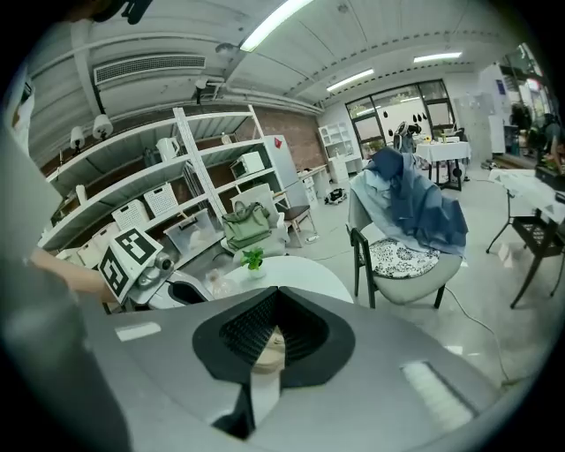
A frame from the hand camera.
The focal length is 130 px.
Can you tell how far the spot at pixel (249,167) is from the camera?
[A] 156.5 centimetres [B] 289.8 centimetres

[A] 156.5 centimetres

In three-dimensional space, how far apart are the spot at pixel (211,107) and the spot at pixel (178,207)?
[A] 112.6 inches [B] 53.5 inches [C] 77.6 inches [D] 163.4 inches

[C] 77.6 inches

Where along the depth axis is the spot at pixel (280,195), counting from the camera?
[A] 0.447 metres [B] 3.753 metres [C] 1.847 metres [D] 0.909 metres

[C] 1.847 metres

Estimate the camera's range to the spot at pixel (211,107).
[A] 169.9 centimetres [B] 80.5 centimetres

[A] 169.9 centimetres

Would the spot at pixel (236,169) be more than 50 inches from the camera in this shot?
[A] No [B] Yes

[B] Yes

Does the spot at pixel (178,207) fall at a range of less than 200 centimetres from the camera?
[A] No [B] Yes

[B] Yes

